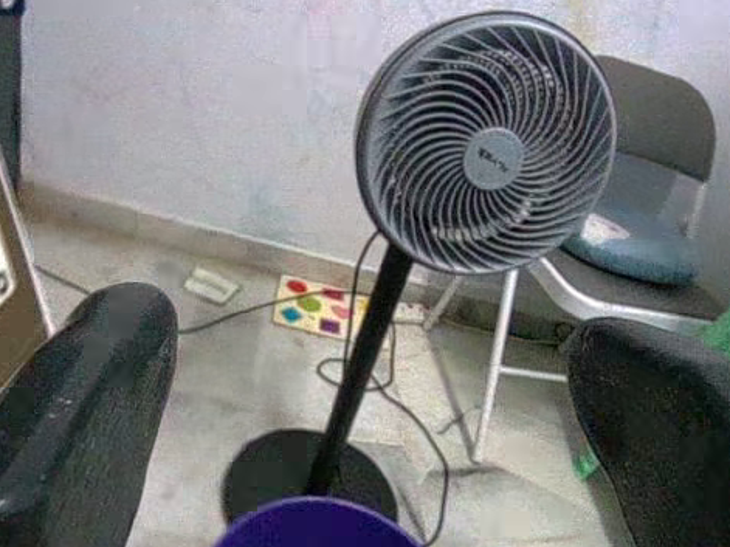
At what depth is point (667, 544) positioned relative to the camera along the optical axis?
0.076m

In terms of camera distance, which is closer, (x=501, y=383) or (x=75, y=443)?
(x=75, y=443)

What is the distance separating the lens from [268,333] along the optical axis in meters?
1.306

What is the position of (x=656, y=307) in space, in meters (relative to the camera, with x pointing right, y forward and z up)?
(0.506, 1.116, -0.059)

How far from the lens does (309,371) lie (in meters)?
1.256

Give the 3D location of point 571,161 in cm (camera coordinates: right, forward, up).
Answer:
(21.3, 66.5, 11.6)

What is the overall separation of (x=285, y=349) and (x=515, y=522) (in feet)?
1.781

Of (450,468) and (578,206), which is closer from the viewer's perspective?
(578,206)

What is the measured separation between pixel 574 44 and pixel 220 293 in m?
0.951

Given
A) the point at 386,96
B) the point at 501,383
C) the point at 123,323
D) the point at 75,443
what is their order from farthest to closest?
1. the point at 501,383
2. the point at 386,96
3. the point at 123,323
4. the point at 75,443

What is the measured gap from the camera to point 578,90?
63.2cm

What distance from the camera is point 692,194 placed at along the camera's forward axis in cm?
135.6

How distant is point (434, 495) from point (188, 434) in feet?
1.449

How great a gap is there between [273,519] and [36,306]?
16.00 inches

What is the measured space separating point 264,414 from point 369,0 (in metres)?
0.823

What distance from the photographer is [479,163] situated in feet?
2.065

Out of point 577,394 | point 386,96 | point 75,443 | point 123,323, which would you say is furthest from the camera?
point 386,96

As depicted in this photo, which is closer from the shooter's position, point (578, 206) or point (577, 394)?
point (577, 394)

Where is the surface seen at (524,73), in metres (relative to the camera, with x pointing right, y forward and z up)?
(0.152, 0.613, 0.192)

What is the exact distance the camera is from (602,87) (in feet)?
2.083

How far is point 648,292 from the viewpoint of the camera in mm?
1159

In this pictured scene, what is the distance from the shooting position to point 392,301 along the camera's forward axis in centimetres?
81.4

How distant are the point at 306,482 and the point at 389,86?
67.7 centimetres
